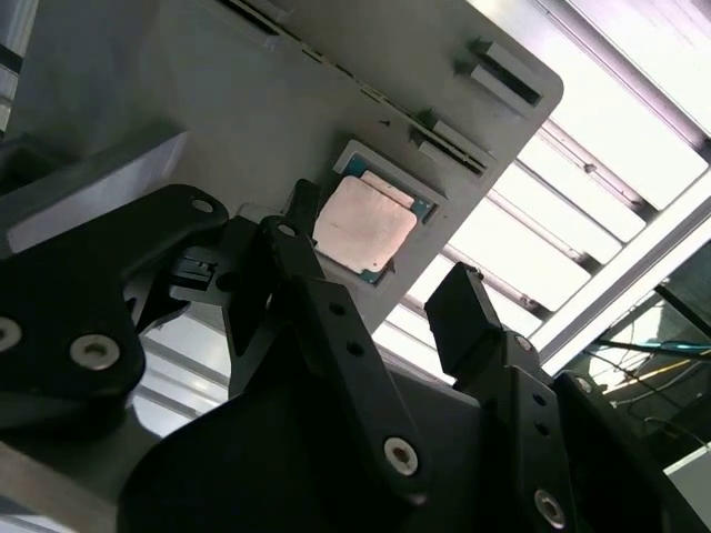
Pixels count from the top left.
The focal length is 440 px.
**Question:** Which one is farther, camera-wise: pixel <419, 64> or pixel <472, 303>?
**Answer:** Pixel <419, 64>

**Question:** Does pixel <614, 58> lie farther from the camera than pixel <299, 245>? Yes or no?
**Answer:** Yes

**Question:** Am I right that the cpu at <366, 225> is closer to the camera than pixel <708, 273>, or not? Yes or no?
**Answer:** Yes

**Question:** distance from pixel <614, 58> to the cpu at <366, 225>?
**Answer:** 14.1 cm

**Question:** Tell me the distance between the camera and pixel <533, 137>.
**Answer:** 22.0 cm

